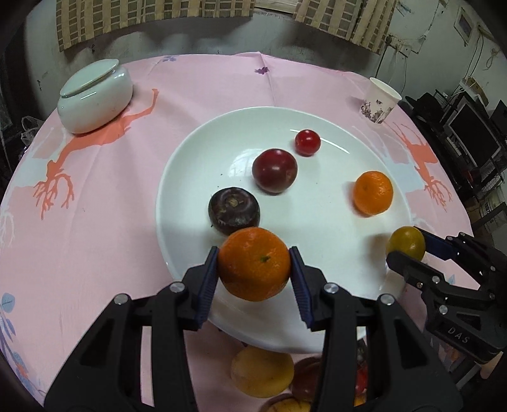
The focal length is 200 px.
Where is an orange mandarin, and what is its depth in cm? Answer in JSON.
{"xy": [254, 263], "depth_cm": 9.7}
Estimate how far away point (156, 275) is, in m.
0.136
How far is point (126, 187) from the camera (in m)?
0.168
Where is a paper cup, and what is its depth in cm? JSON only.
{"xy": [378, 100], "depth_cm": 26.4}
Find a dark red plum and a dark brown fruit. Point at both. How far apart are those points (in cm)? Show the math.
Dark red plum: at (274, 171), depth ~ 16.4 cm
Dark brown fruit: at (234, 210), depth ~ 14.8 cm
Difference across the image ~ 4.6 cm
Depth difference = 16.4 - 14.8 = 1.6 cm
Distance = sqrt(difference across the image**2 + depth difference**2) = sqrt(4.6**2 + 1.6**2) = 4.9 cm
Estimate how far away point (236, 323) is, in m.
0.104
